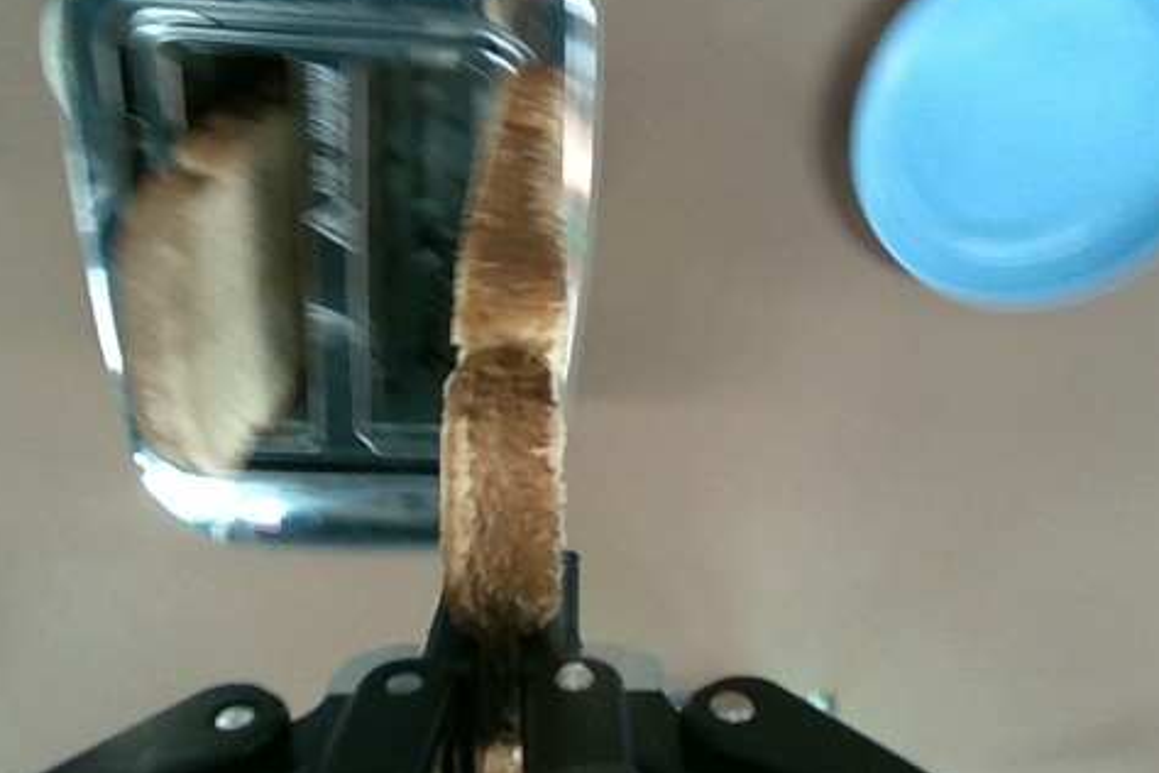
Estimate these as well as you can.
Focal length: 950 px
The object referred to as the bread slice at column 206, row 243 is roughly 10.5 cm long.
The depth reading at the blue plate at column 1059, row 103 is 47.2 cm.
